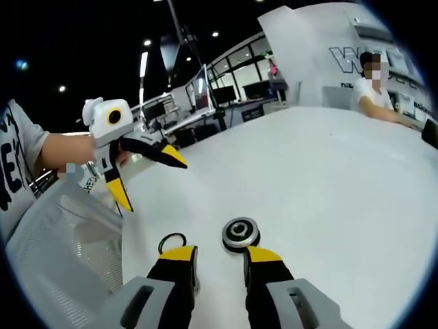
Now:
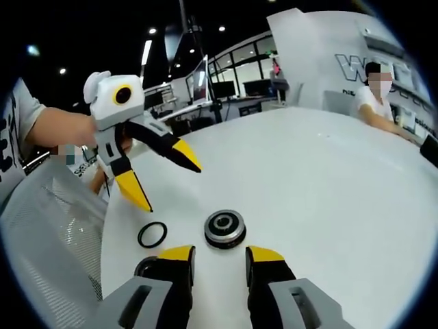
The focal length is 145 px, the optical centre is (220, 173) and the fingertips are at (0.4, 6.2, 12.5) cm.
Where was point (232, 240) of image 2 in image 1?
[247, 245]
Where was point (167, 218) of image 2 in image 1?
[184, 229]
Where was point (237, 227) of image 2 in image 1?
[251, 232]
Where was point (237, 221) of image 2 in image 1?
[251, 227]
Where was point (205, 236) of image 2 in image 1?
[223, 243]
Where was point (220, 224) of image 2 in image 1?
[236, 231]
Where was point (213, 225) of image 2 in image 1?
[230, 232]
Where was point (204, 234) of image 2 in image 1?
[222, 240]
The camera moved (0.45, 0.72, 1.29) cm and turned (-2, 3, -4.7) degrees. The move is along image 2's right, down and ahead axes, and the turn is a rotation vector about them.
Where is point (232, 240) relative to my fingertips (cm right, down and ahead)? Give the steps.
In image 1: (247, 245)
Lens distortion: small
With the camera's turn undone = (247, 245) rotated by (2, -3, 4.7) degrees = (233, 240)
Parallax in x = 233 - 232 = 1 px, too small to triangulate
Depth by eye ≈ 12.6 cm
Right of the camera ≈ 1.1 cm
Down from the camera ≈ 6.2 cm
From the fingertips = (right, down, depth) - fingertips = (1.1, 6.2, 12.6) - (0.4, 6.2, 12.5) = (0.7, 0.0, 0.1) cm
Between the fingers? yes
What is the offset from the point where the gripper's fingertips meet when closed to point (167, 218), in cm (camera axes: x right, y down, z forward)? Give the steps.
In image 1: (184, 229)
Lens distortion: small
With the camera's turn undone = (184, 229) rotated by (2, -3, 4.7) degrees = (172, 221)
Parallax in x = 172 - 167 = 5 px, too small to triangulate
Depth by eye ≈ 18.4 cm
Right of the camera ≈ -7.3 cm
Down from the camera ≈ 6.2 cm
From the fingertips = (right, down, depth) - fingertips = (-7.3, 6.2, 18.4) - (0.4, 6.2, 12.5) = (-7.7, 0.0, 5.9) cm
Between the fingers? no
